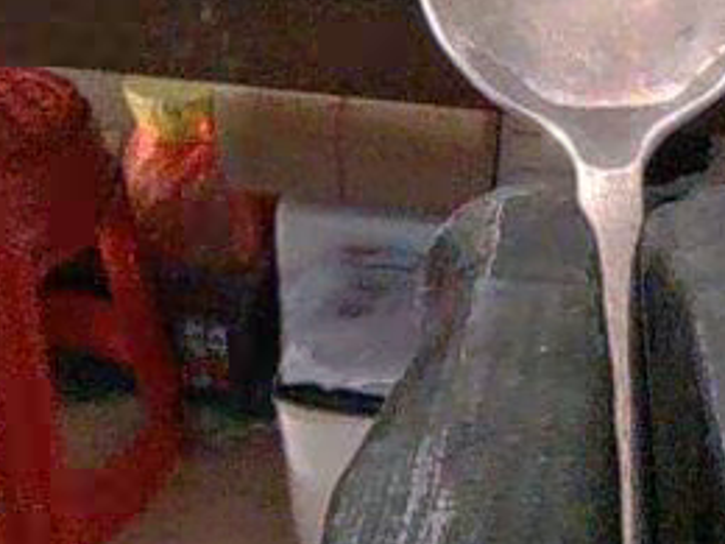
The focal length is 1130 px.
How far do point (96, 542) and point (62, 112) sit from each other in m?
0.454

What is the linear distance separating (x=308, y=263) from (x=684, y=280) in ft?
3.858

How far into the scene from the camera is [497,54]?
0.116 metres

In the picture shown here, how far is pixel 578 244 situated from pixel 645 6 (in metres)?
0.043

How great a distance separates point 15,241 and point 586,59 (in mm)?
932

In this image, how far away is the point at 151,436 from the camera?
4.191 ft

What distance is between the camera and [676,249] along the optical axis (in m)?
0.082

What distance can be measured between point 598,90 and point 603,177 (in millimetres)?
10

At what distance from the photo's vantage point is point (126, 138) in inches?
54.21

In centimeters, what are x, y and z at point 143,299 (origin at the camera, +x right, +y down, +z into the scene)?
(-23.2, 2.6, 125.6)

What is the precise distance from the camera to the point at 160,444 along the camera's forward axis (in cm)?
130.2

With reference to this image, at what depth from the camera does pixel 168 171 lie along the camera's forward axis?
4.424 feet

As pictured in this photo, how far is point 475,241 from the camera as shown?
0.300 feet

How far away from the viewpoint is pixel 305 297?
119.2cm

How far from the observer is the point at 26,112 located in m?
1.064

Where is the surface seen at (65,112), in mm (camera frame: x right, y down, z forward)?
(-269, -148, 1064)

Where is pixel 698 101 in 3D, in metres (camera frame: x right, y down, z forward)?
(0.035, -0.018, 0.113)

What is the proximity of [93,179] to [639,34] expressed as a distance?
39.36 inches
